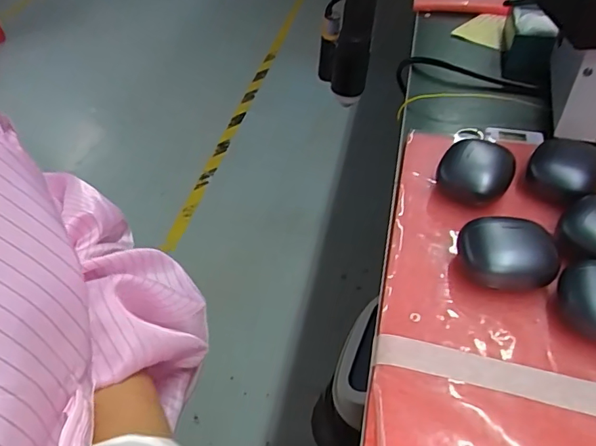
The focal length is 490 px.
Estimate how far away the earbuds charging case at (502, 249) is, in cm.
30.2
